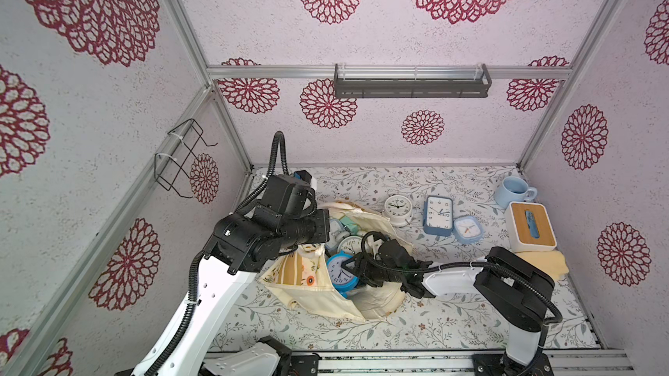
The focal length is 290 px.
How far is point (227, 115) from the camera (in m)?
1.055
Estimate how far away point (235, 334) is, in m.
0.816
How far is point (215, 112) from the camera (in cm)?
102.7
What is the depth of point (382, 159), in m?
1.263
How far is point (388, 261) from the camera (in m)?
0.711
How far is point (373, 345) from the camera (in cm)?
79.8
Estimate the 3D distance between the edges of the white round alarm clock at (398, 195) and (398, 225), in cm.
11.8
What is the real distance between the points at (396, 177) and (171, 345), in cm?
93.7
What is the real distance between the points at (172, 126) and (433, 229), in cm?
86.0
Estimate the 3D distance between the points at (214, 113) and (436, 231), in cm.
89.1
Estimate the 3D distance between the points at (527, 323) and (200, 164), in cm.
99.2
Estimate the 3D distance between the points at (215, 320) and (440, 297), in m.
0.657
